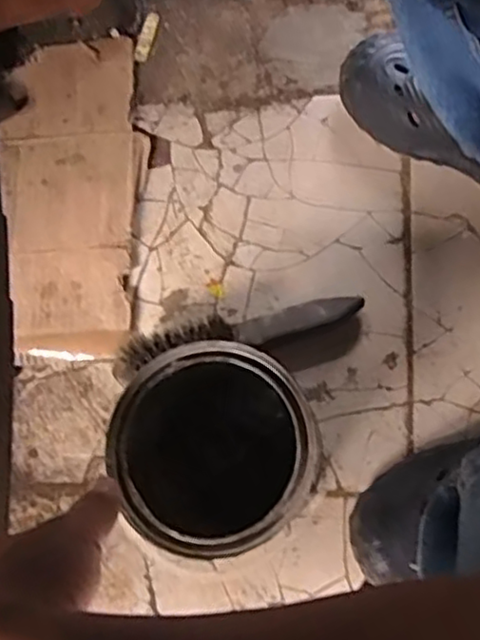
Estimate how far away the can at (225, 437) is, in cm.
55.6
